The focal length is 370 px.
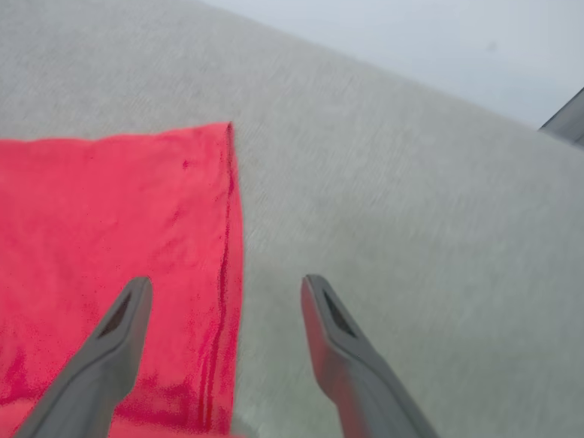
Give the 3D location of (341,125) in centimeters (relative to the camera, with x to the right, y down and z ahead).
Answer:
(4.0, -7.8, 32.1)

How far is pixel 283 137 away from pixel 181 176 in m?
0.09

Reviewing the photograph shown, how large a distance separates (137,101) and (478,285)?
0.969 ft

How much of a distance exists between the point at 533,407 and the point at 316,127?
0.24 m

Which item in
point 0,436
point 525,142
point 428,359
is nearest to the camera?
point 0,436

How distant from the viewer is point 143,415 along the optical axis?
0.21m

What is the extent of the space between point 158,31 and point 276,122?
0.494ft

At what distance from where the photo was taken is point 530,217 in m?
0.32

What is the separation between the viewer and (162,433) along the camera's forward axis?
20.8 cm

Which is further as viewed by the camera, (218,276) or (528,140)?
(528,140)

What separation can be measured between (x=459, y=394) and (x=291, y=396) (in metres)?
0.11

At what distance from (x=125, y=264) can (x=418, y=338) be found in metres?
0.20

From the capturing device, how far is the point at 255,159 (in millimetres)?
291

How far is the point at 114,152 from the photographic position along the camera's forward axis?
0.881ft

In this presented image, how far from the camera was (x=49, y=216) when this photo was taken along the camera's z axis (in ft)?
0.79

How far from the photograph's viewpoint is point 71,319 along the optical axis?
0.22 metres

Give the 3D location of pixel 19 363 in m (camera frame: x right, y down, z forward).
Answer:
(-0.172, 0.093, 0.204)

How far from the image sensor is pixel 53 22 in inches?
12.45

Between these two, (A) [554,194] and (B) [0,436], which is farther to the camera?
(A) [554,194]

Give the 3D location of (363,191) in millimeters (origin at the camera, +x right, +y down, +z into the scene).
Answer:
(53, -21, 298)

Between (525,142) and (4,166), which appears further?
(525,142)

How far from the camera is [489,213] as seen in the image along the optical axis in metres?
0.31

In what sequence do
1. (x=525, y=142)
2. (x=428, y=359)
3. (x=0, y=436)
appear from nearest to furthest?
(x=0, y=436) < (x=428, y=359) < (x=525, y=142)
